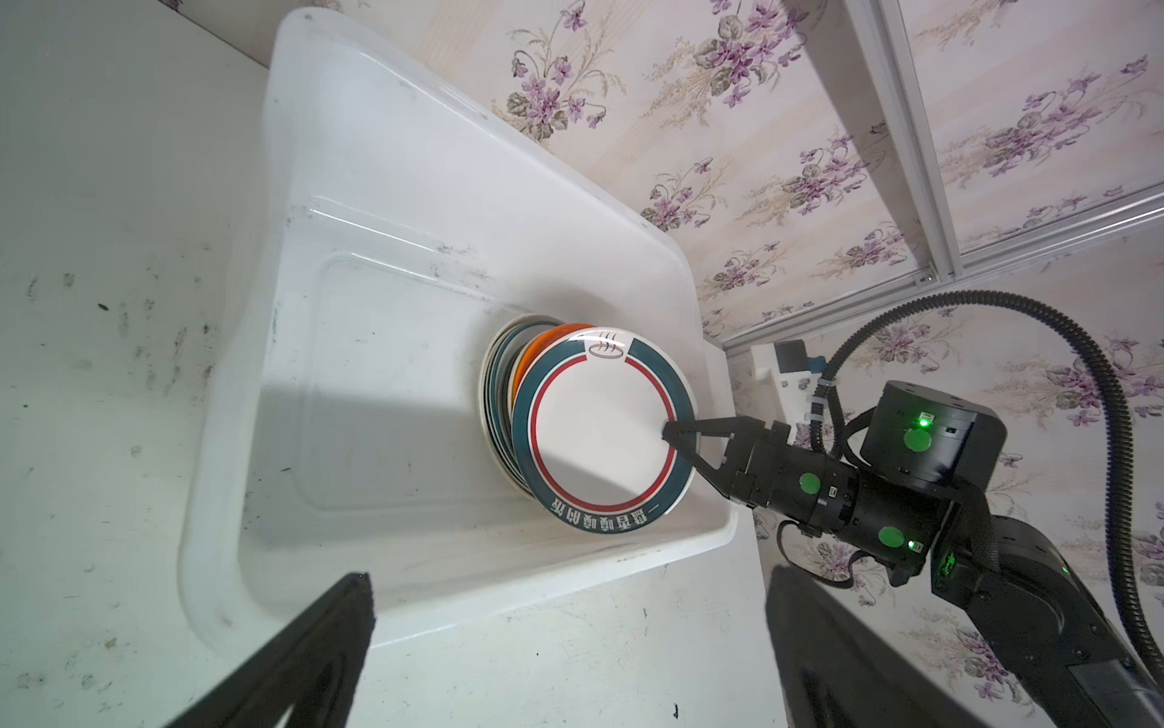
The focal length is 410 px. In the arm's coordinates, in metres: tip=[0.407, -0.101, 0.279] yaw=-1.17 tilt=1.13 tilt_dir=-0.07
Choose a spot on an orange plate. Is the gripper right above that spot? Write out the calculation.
Orange plate: pixel (539, 344)
Going straight down, the gripper lands at: (297, 583)
Gap right in the image ≈ 0.144 m
Gap up in the image ≈ 0.193 m
Image right, in the arm's axes = (cos(yaw), sin(yaw)) = (cos(-1.17), sin(-1.17)) = (0.390, -0.921)
Image up, in the arm's axes = (-sin(yaw), cos(yaw)) = (0.921, 0.390)
Move = gap right · image right + gap up · image up = 0.144 · (0.390, -0.921) + 0.193 · (0.921, 0.390) = (0.234, -0.057) m
Goal = tip + move = (0.407, -0.101) + (0.234, -0.057) = (0.641, -0.158) m
Length of the move = √(0.234² + (-0.057)²) = 0.241 m
Lined up (within 0.02 m)? 0.241 ≥ 0.02, so no
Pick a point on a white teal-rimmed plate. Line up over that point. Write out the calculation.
White teal-rimmed plate: pixel (604, 387)
Going straight down, the gripper lands at: (297, 583)
Gap right in the image ≈ 0.204 m
Gap up in the image ≈ 0.159 m
Image right, in the arm's axes = (cos(yaw), sin(yaw)) = (cos(-1.17), sin(-1.17)) = (0.390, -0.921)
Image up, in the arm's axes = (-sin(yaw), cos(yaw)) = (0.921, 0.390)
Move = gap right · image right + gap up · image up = 0.204 · (0.390, -0.921) + 0.159 · (0.921, 0.390) = (0.226, -0.126) m
Goal = tip + move = (0.407, -0.101) + (0.226, -0.126) = (0.633, -0.227) m
Length of the move = √(0.226² + (-0.126)²) = 0.259 m
Lined up already (within 0.02 m)? 0.259 ≥ 0.02, so no
